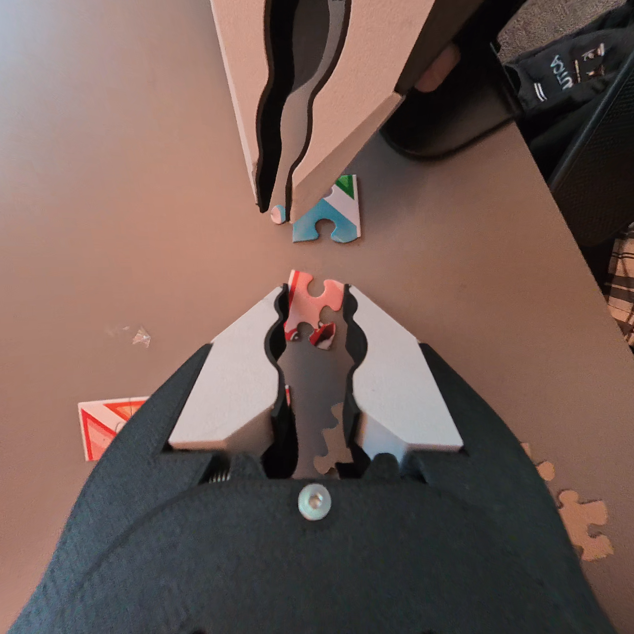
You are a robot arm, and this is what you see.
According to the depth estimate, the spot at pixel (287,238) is 15 centimetres from the camera.
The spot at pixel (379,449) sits 7 centimetres from the camera.
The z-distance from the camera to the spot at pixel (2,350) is 17 centimetres.
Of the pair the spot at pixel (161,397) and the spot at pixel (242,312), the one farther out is the spot at pixel (242,312).
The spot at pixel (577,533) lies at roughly 16 centimetres from the camera.
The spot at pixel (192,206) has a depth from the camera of 16 centimetres.
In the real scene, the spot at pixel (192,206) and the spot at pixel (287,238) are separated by 6 centimetres, point to point.
